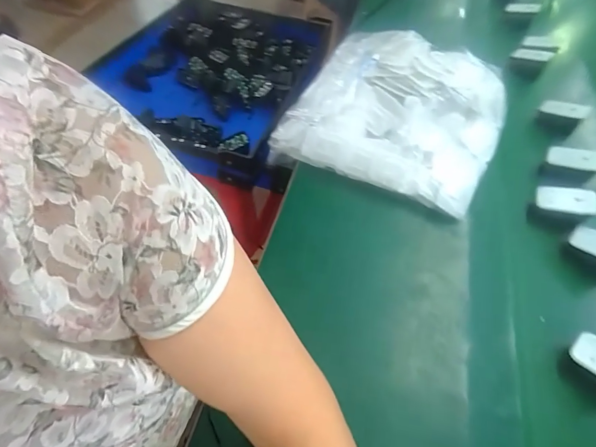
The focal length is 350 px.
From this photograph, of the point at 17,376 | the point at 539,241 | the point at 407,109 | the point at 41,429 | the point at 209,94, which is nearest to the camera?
the point at 17,376

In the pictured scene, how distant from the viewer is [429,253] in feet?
1.409

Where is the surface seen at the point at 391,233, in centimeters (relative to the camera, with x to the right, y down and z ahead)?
(11.6, 1.3, 43.1)

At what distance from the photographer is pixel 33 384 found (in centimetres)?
15.1

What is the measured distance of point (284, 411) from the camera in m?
0.225

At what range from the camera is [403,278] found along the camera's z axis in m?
0.408

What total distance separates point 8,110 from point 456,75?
573mm

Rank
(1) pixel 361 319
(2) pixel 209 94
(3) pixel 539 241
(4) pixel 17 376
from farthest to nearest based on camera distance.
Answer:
1. (2) pixel 209 94
2. (3) pixel 539 241
3. (1) pixel 361 319
4. (4) pixel 17 376

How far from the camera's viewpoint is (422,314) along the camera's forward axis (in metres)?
0.389

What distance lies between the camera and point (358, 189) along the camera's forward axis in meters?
0.472

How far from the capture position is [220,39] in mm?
904

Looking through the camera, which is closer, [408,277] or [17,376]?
[17,376]

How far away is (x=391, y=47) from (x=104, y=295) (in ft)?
1.855

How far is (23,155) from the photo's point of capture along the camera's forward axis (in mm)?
124

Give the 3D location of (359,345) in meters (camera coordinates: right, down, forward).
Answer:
(0.066, 0.130, 0.374)

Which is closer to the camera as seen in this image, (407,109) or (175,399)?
(175,399)

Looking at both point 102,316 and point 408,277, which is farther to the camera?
point 408,277

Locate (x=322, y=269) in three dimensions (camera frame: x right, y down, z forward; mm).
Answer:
(30, 56, 422)

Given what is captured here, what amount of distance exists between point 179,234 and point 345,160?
34.3 centimetres

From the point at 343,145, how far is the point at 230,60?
543 millimetres

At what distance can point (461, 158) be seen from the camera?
0.488 meters

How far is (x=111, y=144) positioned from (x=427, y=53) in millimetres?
545

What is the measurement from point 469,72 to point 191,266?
53.4 cm
